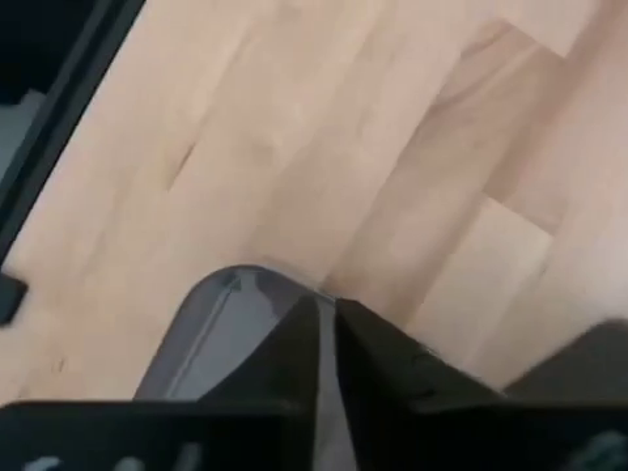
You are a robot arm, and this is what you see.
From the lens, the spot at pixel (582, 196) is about 22.6 cm away.
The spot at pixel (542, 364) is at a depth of 22.9 cm.
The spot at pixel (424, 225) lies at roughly 21.9 cm from the camera.
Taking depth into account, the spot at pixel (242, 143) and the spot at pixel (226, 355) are 10.6 cm apart.
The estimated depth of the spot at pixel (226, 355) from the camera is 21.2 cm.
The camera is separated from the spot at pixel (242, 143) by 20.6 cm.
